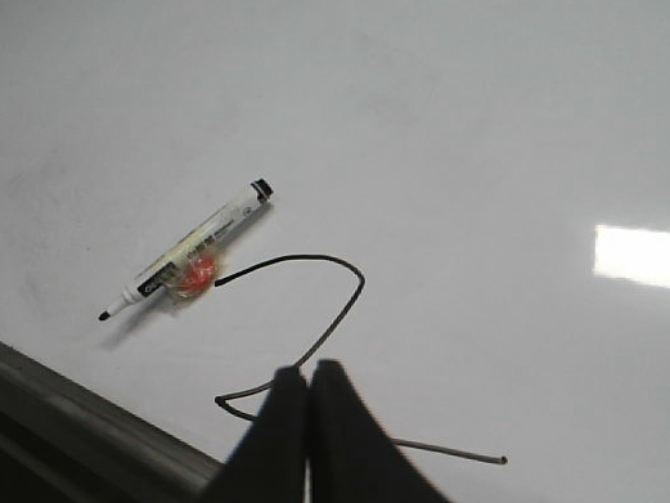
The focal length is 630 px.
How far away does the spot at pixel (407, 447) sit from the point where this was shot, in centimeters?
32.0 centimeters, roughly.
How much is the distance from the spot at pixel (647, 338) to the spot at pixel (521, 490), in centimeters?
Somewhere around 9.2 centimeters.
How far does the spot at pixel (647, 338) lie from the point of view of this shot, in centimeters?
Approximately 30.5 centimeters.
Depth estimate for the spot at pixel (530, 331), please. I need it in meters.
The spot at pixel (530, 331) sits about 0.325 meters away.
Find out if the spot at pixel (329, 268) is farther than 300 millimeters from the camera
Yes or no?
Yes.
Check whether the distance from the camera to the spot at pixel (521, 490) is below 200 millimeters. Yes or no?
No.
